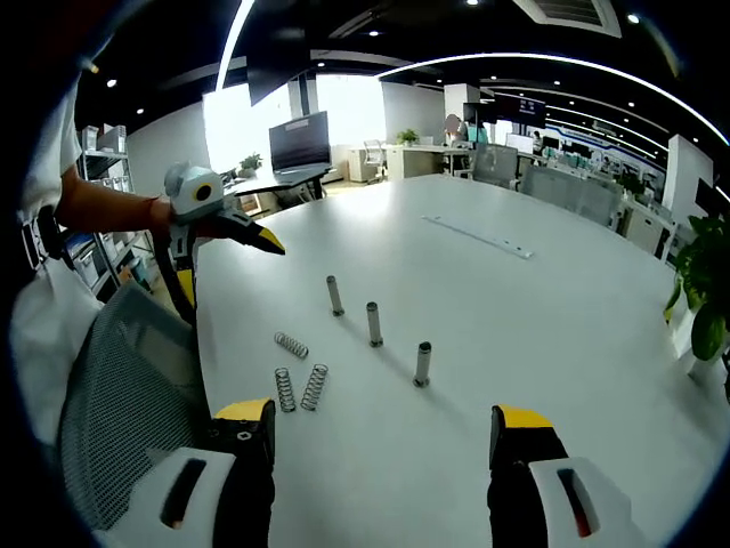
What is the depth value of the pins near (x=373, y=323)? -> About 26.0 cm from the camera.
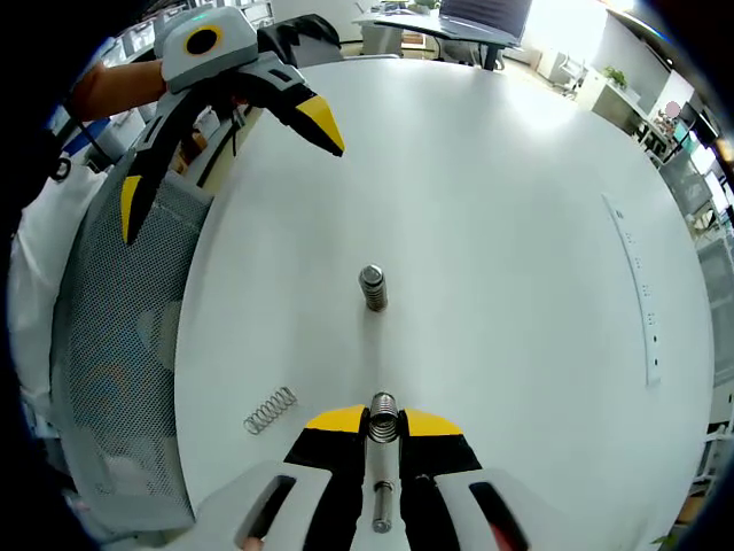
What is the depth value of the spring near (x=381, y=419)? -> About 10.2 cm from the camera.
